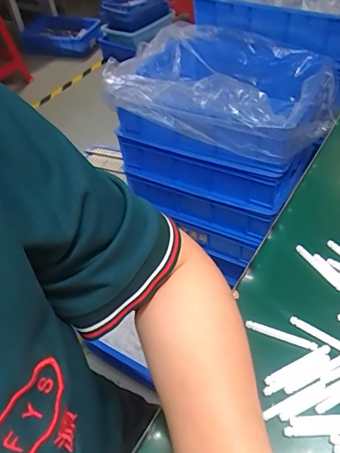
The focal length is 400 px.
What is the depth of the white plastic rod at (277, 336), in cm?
32.6
